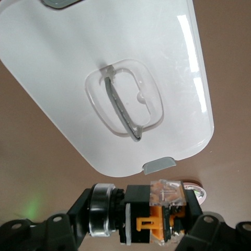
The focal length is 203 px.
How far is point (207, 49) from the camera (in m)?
0.412
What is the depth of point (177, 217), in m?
0.132
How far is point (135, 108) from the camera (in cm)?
30.7
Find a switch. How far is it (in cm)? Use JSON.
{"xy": [155, 222], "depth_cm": 12.9}
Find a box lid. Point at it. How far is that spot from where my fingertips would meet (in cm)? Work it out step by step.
Where the fingertips would meet: pixel (138, 204), depth ≈ 16.4 cm
Box lid: pixel (60, 93), depth ≈ 27.5 cm
Ahead = object depth − fingertip depth = 27.5 − 16.4 = 11.1 cm
Right of the fingertips ≈ -11.4 cm
Down from the fingertips ≈ -10.8 cm
Straight-line distance = √(ahead² + right² + down²) = √(11.1² + (-11.4)² + (-10.8)²) = 19.2 cm
